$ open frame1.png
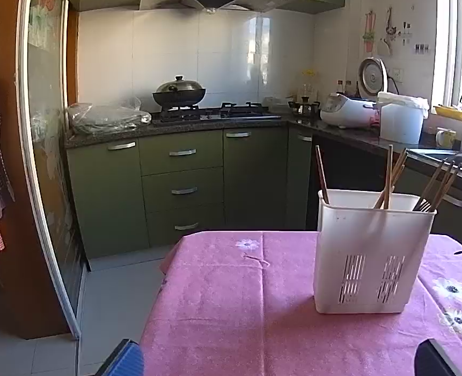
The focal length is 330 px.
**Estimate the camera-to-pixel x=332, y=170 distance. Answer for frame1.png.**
1.56 m

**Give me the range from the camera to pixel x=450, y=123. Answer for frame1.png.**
1.37 m

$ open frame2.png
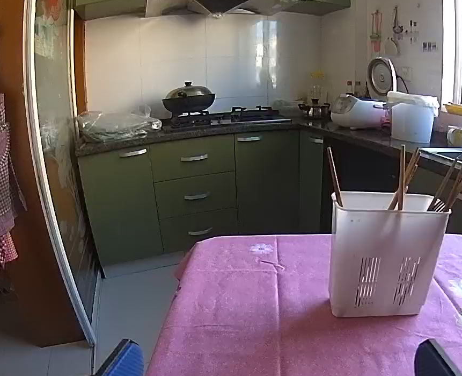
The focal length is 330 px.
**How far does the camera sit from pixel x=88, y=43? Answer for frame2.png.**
1.97 m

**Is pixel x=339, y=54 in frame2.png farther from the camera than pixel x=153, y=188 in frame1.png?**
yes

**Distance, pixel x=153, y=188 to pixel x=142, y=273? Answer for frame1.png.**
0.49 m

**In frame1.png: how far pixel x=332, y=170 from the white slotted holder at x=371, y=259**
1.24 m

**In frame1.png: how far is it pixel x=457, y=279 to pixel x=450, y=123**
1.24 m

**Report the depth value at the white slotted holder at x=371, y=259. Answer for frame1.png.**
0.37 m

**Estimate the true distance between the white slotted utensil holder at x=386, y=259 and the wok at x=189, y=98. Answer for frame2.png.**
1.70 m

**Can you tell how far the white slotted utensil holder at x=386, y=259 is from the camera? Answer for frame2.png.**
0.36 m

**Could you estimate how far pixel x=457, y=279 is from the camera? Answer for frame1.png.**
0.46 m

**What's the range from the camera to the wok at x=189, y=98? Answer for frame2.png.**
1.88 m

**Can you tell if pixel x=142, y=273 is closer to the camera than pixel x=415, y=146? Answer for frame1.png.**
no

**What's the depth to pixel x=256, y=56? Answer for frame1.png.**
2.34 m

